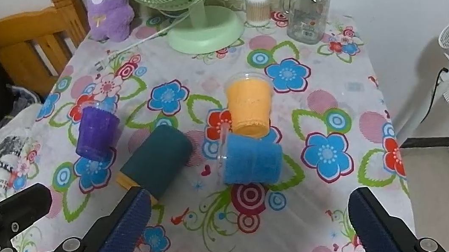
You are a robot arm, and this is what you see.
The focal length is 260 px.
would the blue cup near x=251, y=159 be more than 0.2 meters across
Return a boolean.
False
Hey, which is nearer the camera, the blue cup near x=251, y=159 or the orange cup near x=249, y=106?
The blue cup.
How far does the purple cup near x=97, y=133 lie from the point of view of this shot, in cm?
About 35.4 centimeters.
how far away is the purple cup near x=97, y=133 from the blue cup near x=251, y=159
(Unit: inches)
About 9.5 inches.
